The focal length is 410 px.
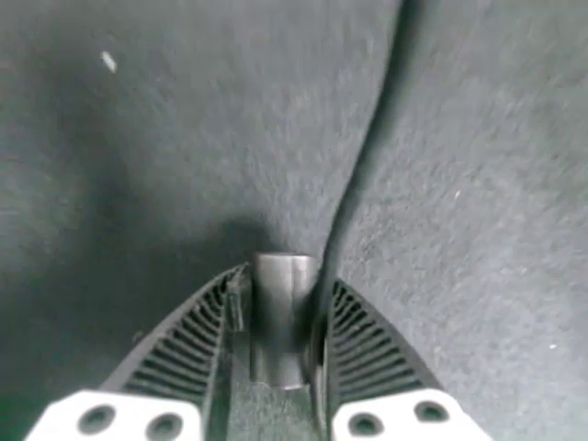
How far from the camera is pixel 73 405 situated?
0.07 meters

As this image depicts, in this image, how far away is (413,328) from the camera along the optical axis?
0.14 m

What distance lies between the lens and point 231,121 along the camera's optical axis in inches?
5.72

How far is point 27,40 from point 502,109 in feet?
0.56

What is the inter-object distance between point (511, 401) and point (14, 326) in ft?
0.57

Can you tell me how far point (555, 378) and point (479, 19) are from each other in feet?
0.40

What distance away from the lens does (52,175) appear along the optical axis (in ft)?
0.49

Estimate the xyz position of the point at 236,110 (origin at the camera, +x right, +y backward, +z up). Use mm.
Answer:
(-24, -145, 39)

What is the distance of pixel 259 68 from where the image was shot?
145 millimetres

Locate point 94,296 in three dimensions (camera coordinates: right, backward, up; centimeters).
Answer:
(-7.4, -14.7, -2.7)

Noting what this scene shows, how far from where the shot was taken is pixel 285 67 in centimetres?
14.4

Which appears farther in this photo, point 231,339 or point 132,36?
point 132,36

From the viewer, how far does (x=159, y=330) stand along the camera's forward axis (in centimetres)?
9.5

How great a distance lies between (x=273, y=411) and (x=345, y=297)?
0.185 feet

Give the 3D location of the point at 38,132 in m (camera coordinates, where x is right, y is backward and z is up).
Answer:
(-0.096, -0.150, 0.032)

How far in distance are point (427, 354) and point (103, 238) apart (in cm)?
11.9

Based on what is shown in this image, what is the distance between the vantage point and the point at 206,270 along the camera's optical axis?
14.5cm

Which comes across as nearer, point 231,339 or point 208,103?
point 231,339

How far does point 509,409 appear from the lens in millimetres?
136

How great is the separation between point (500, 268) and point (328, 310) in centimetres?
6.4
